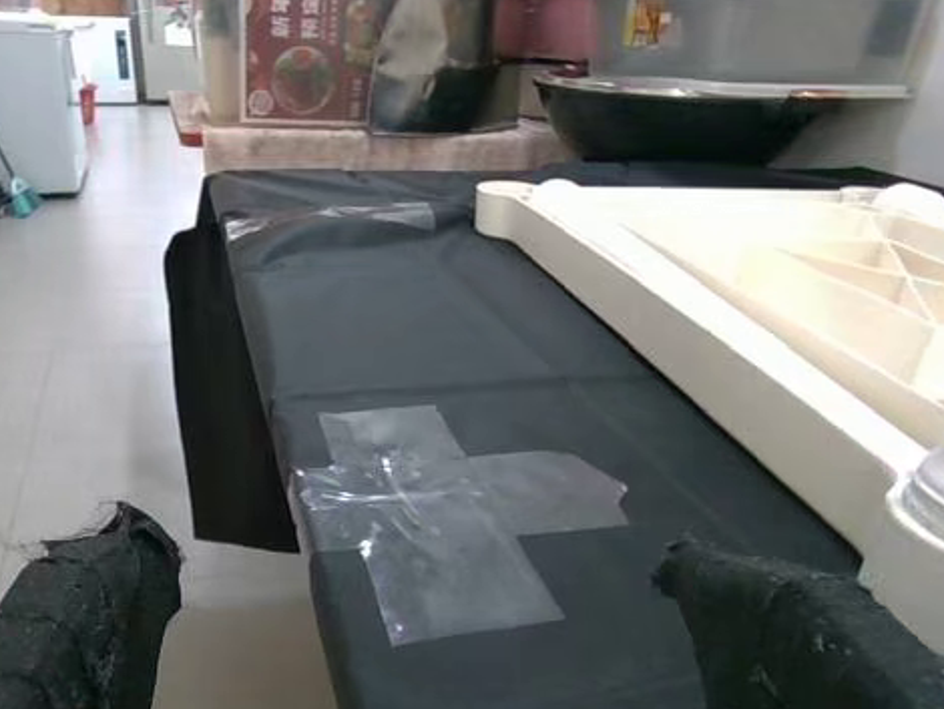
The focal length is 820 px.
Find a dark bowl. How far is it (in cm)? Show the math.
Position in the image: (766, 121)
Opposite edges: (549, 116), (804, 128)
Apparent size = √((804 − 549)² + (128 − 116)²) = 255 px
True size ≈ 29.5 cm
Distance from the camera = focal length × true size / apparent size = 820 × 29.5 / 255 = 94.9 cm
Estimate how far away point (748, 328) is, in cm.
38.5
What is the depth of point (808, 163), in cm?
105.6
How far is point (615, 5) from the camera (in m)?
1.033
